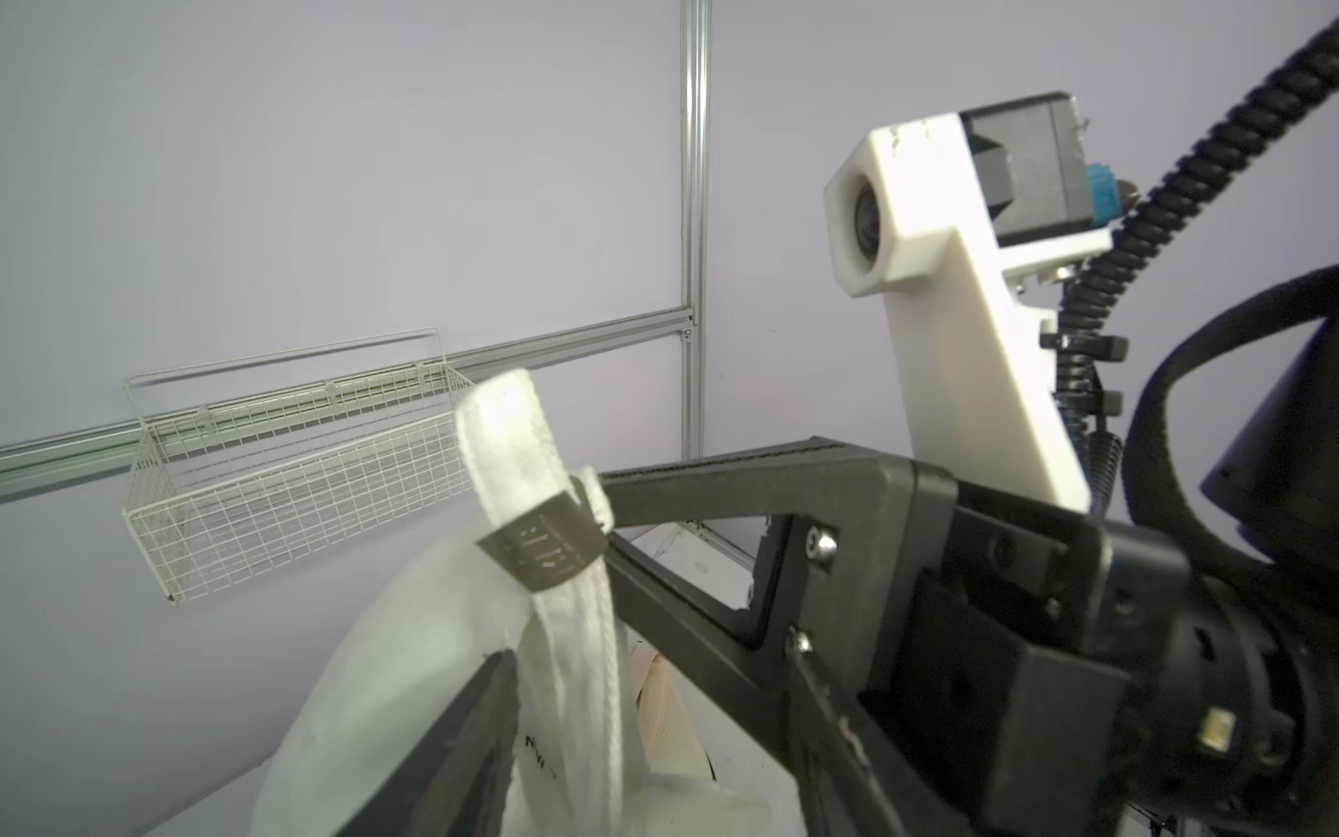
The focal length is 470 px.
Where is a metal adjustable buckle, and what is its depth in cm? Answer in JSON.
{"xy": [543, 556], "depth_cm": 9.1}
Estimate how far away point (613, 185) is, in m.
0.685
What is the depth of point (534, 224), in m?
0.618
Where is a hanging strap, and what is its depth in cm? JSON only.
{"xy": [580, 697], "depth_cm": 9.2}
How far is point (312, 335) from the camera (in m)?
0.487
